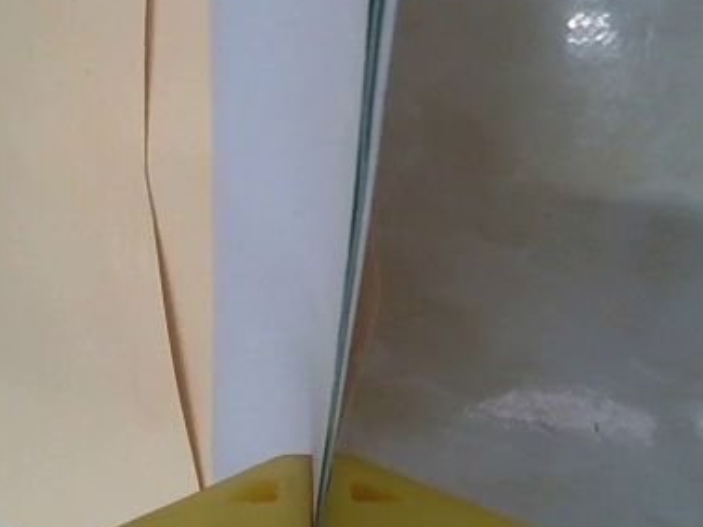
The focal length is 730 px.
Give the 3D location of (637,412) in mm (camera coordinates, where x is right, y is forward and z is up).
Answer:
(46, 123, -24)

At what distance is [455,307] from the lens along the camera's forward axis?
12.8 cm

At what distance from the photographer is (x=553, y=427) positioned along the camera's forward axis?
12.9 cm

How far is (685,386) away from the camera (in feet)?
0.389

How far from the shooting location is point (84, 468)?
0.587 ft

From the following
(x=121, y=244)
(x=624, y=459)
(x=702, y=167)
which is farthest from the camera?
(x=121, y=244)

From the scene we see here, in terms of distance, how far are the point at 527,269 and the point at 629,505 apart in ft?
0.147

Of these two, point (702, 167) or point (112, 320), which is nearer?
point (702, 167)

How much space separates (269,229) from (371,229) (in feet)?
0.059

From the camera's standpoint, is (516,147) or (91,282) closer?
(516,147)

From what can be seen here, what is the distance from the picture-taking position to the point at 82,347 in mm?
165

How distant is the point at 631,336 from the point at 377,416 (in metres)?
0.049

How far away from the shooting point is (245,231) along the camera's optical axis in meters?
0.134

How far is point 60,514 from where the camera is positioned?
189 millimetres

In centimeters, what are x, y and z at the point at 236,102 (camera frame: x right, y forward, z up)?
(-2.0, 12.7, 2.8)

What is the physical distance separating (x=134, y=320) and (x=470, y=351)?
0.072m

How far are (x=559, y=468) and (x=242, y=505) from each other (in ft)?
0.239

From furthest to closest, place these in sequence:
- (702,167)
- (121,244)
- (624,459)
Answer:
(121,244) > (624,459) > (702,167)

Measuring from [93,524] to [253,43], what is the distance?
131 millimetres

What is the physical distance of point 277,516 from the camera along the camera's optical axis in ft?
0.245

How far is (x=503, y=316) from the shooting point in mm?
126

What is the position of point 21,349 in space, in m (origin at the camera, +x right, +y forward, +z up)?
(-0.080, 0.173, -0.021)
